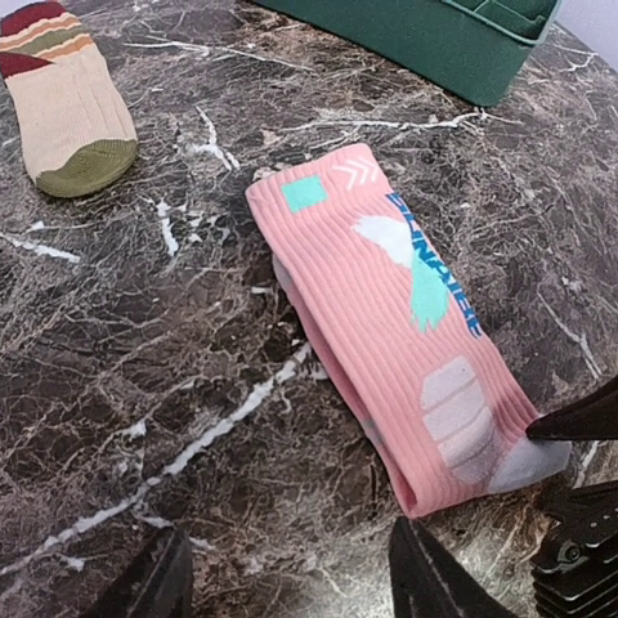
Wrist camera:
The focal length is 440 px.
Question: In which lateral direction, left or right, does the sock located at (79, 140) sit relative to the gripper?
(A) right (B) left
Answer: B

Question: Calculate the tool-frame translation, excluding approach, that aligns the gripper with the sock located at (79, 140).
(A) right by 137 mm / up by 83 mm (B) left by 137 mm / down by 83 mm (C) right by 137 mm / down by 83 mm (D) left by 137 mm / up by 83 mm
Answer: D

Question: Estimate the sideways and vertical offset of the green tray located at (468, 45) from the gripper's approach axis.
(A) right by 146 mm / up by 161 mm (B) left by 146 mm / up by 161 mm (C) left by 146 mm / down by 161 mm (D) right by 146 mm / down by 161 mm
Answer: A

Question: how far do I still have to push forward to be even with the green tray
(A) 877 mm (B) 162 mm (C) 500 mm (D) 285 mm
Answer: D

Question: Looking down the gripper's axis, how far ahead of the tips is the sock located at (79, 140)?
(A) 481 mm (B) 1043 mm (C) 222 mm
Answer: C

